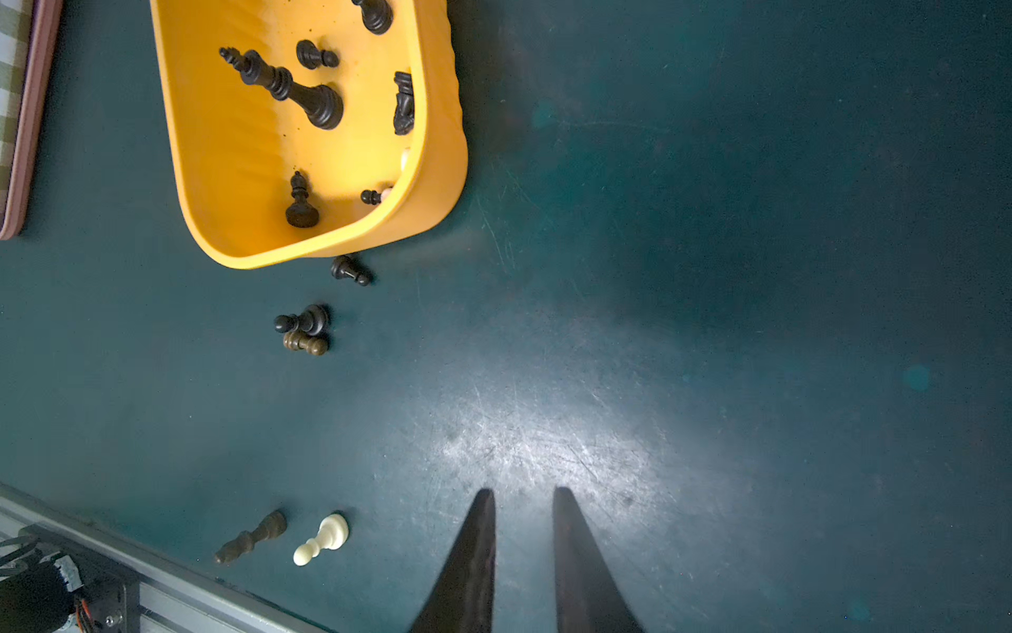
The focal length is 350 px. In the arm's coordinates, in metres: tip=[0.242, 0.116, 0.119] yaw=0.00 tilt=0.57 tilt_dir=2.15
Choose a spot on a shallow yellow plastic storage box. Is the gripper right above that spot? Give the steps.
Shallow yellow plastic storage box: pixel (244, 139)
Spot straight below the gripper: (578, 408)
Error right in the image ≈ -0.211 m
Error up in the image ≈ 0.156 m
Image right, in the arm's axes = (cos(yaw), sin(yaw)) = (cos(0.00), sin(0.00)) = (1.000, 0.000)
Image up, in the arm's axes = (-sin(yaw), cos(yaw)) = (0.000, 1.000)
Move = error right · image right + error up · image up = -0.211 · (1.000, 0.000) + 0.156 · (0.000, 1.000) = (-0.211, 0.156) m
Target = tip + move = (0.242, 0.116) + (-0.211, 0.156) = (0.031, 0.272) m
Length of the move = √((-0.211)² + 0.156²) = 0.262 m
Lined up (within 0.02 m)? 0.262 ≥ 0.02, so no
